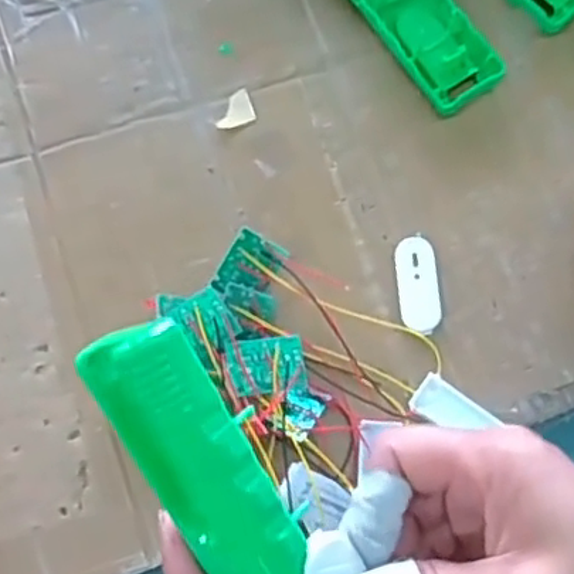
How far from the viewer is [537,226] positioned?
1.348 ft

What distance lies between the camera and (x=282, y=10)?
47.2cm

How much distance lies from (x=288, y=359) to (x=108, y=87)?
0.624 ft

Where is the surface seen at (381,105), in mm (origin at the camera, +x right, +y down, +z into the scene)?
(53, -97, 444)

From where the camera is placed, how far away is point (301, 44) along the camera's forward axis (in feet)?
1.52

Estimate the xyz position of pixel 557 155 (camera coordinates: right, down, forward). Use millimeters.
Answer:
(145, -70, 421)

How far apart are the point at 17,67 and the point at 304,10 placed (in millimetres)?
159

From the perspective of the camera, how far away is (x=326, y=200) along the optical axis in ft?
1.40

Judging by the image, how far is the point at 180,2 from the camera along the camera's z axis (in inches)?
18.87

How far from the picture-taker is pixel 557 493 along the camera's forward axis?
0.22 meters

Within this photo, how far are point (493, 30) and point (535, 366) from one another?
19.4cm

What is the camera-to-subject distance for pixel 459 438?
23.4 cm

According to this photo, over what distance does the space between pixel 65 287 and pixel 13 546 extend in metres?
0.13

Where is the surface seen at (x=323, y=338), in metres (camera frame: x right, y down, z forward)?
(0.019, 0.025, 0.387)

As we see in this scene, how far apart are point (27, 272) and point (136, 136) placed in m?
0.09

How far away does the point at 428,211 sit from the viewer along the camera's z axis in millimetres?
418

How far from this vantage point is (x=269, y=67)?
0.46 m

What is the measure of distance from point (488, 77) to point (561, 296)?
12.5cm
